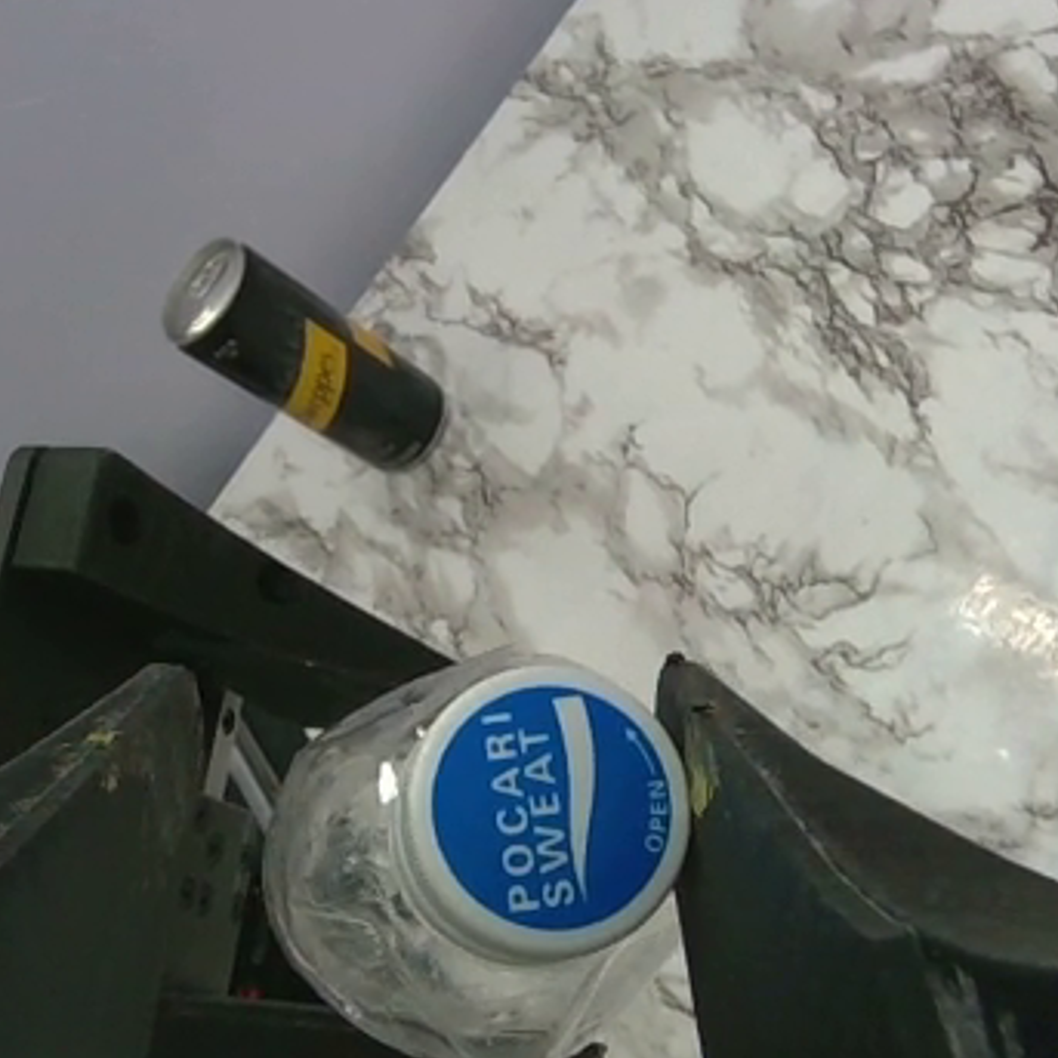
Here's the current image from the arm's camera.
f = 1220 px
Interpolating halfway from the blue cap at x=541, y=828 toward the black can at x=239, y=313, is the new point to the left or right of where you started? left
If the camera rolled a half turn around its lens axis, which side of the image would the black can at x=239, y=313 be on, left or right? right
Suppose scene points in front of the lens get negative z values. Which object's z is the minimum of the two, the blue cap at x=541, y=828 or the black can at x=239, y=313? the black can
